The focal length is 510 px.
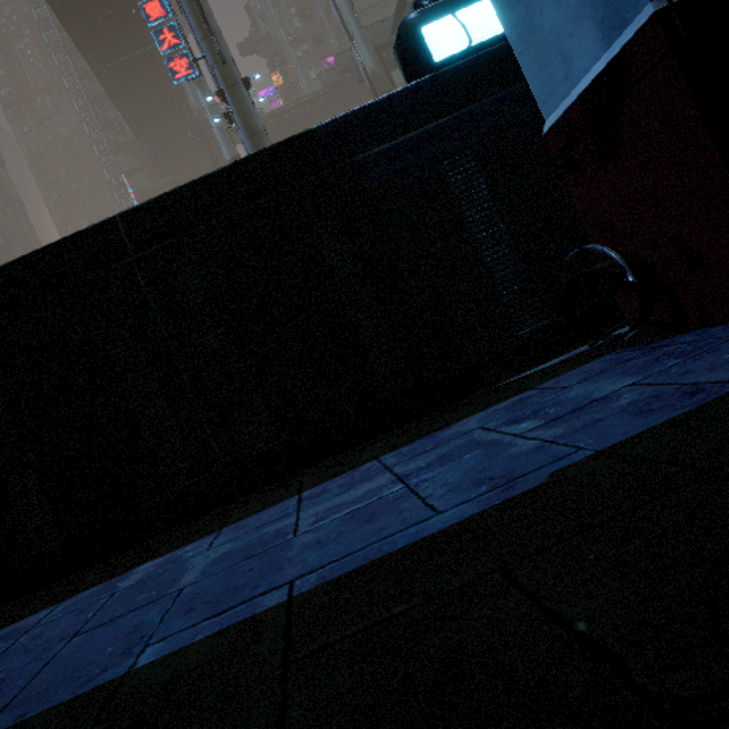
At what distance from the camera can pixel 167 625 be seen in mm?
1317

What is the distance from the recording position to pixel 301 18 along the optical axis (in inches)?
2285

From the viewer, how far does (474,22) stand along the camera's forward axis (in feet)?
11.4

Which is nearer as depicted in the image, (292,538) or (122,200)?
(292,538)

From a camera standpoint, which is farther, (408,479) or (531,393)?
(531,393)

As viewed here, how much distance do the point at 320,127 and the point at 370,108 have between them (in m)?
0.34

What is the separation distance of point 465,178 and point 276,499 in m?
2.26

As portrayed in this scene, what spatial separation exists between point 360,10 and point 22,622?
2663 inches

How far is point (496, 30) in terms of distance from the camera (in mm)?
3500

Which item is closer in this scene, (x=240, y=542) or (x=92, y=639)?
(x=92, y=639)

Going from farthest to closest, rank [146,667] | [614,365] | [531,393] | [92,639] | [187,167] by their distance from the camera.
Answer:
[187,167] > [531,393] > [614,365] > [92,639] > [146,667]

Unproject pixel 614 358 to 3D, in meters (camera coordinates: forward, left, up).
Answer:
(2.46, -1.12, 0.01)

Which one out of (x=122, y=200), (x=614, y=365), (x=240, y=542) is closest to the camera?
(x=240, y=542)

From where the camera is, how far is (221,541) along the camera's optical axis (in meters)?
2.11

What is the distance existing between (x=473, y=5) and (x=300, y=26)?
6527 cm

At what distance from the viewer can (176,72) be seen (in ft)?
56.0

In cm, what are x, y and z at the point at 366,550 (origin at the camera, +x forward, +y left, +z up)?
(127, 0, -48)

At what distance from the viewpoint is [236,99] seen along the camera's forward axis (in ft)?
54.7

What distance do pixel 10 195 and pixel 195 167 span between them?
2695cm

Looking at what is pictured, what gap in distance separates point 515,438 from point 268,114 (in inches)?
2197

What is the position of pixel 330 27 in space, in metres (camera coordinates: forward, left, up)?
(59.27, 4.17, 37.71)

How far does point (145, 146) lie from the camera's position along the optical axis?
49553mm

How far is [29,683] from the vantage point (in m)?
1.29
